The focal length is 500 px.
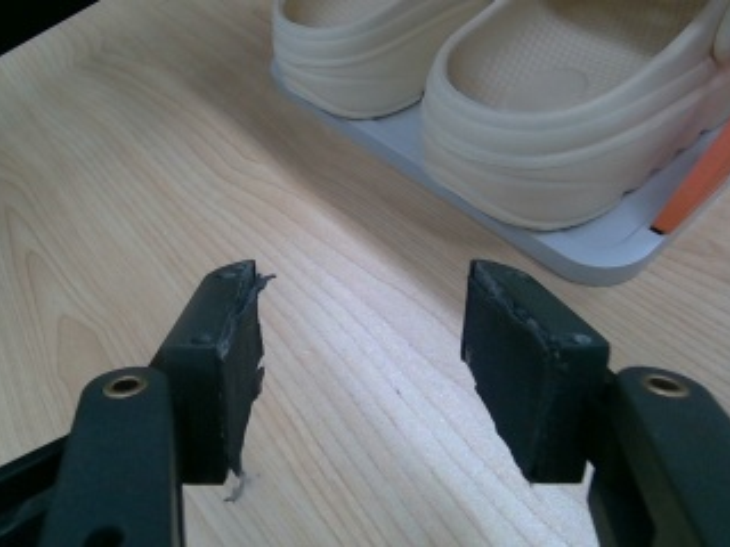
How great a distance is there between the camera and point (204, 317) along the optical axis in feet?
0.257

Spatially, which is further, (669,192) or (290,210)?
(290,210)

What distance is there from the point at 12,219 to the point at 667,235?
1.103 feet

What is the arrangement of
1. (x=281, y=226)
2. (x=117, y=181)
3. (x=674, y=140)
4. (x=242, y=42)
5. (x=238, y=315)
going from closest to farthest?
(x=238, y=315) < (x=674, y=140) < (x=281, y=226) < (x=117, y=181) < (x=242, y=42)

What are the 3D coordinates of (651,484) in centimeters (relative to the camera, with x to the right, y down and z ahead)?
(3.2, 2.4, 5.9)

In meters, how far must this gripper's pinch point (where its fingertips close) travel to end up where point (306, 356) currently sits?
0.096

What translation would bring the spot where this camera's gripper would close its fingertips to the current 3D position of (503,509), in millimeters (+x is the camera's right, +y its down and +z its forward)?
(44, 69, 49)

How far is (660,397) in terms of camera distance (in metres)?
0.069

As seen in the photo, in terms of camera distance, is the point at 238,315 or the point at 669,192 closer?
the point at 238,315

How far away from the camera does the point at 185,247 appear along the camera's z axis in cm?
24.6

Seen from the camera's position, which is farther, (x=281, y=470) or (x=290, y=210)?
(x=290, y=210)

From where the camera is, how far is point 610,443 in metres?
0.072

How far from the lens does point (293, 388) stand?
0.195 m

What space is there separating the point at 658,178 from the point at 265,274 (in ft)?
0.560

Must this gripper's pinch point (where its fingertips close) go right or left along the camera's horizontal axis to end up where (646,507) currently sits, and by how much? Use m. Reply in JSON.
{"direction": "right", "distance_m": 0.033}

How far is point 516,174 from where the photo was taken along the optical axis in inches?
7.08

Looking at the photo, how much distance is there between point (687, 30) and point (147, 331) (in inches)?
9.38

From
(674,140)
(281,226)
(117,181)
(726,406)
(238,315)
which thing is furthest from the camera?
(117,181)

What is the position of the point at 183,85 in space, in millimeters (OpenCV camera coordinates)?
(-125, -130, 331)

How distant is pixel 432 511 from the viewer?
0.164m

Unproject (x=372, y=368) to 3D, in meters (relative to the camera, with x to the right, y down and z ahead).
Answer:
(0.003, 0.037, 0.195)

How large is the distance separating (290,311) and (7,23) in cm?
42.9

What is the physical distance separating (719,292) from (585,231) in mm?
51

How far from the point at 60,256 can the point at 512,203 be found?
23.1 cm

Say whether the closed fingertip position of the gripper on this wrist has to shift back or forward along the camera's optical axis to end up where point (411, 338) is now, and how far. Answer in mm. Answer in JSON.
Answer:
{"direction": "forward", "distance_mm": 87}

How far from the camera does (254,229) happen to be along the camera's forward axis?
24.6 cm

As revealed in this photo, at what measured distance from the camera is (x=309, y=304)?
0.707 feet
